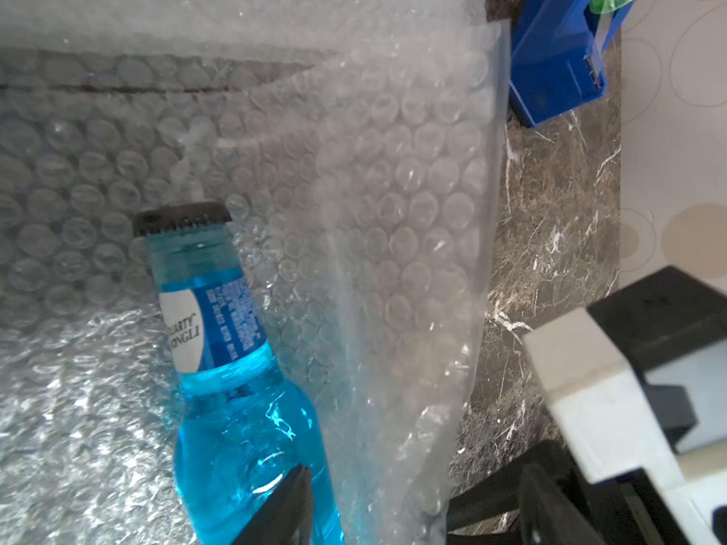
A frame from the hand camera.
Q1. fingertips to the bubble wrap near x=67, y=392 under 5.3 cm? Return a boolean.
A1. false

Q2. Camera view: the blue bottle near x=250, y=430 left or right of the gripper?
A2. left

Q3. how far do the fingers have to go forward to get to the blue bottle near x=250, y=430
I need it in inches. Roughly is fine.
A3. 1

